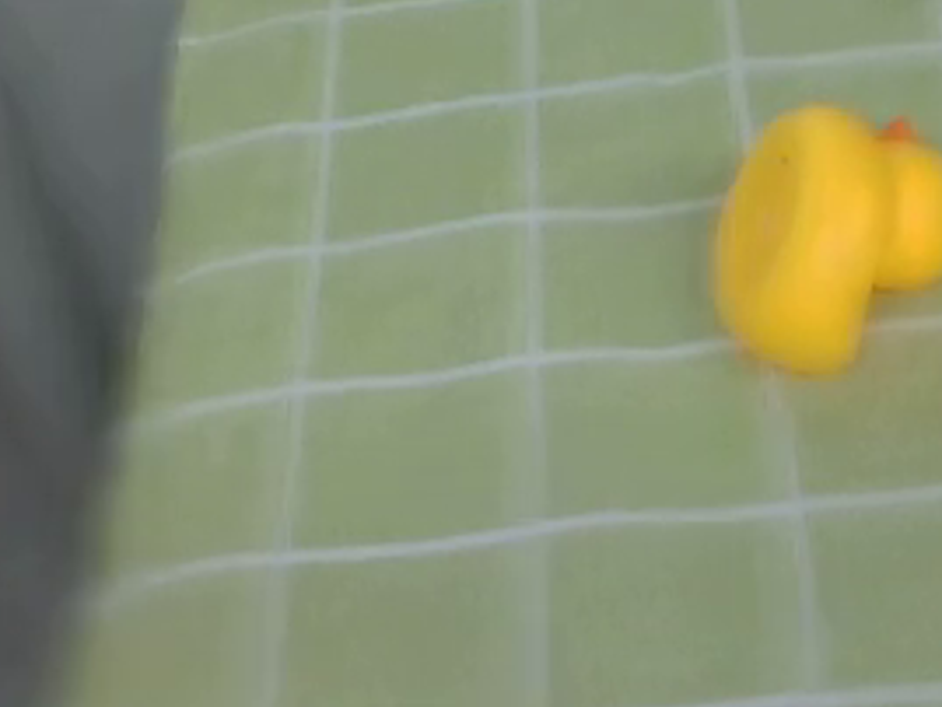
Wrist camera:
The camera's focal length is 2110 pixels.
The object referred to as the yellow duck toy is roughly two inches long.
